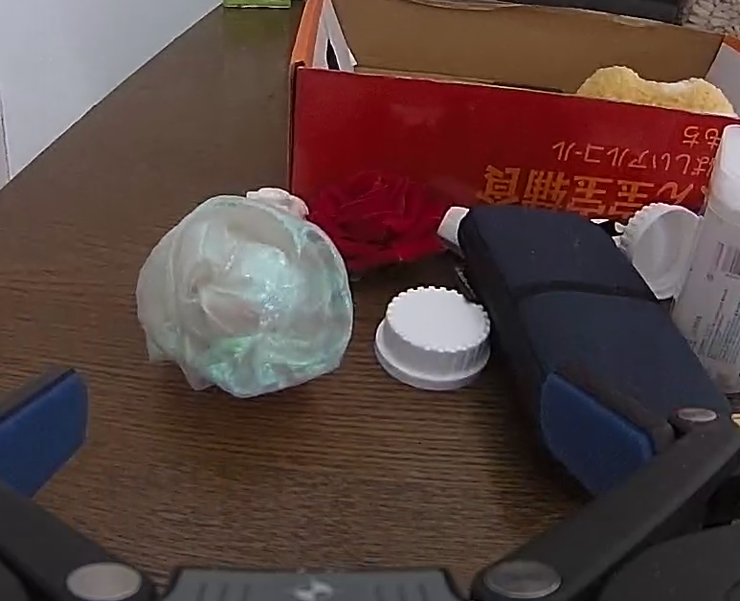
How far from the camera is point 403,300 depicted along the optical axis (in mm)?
253

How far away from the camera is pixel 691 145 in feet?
0.999

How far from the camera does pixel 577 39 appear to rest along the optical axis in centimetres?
49.4

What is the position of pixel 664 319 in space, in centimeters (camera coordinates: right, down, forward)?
(10.4, 0.9, 23.8)

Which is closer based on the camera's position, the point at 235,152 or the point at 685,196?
the point at 685,196

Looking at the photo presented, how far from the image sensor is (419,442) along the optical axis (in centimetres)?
22.1

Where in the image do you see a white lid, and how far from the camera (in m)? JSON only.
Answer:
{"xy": [433, 338], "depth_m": 0.238}

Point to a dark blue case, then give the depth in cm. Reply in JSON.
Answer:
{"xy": [570, 294], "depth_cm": 23.6}

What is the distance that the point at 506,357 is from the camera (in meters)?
0.231

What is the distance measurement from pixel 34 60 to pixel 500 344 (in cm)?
83.9

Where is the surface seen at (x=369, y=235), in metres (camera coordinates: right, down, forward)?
(0.000, -0.025, 0.274)

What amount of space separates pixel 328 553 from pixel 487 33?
41.5 cm

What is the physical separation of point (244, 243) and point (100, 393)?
74mm

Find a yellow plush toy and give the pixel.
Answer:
(653, 89)

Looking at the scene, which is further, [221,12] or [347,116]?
[221,12]

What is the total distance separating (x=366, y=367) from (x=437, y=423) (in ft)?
0.111

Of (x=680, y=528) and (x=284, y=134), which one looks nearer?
(x=680, y=528)

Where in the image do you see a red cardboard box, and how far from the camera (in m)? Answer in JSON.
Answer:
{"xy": [551, 151], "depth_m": 0.300}

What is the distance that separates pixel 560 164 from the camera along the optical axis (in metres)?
0.304

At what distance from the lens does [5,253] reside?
280 millimetres

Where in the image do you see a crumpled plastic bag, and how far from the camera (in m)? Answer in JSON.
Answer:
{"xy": [246, 294], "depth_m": 0.196}

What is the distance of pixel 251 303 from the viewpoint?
0.644 feet
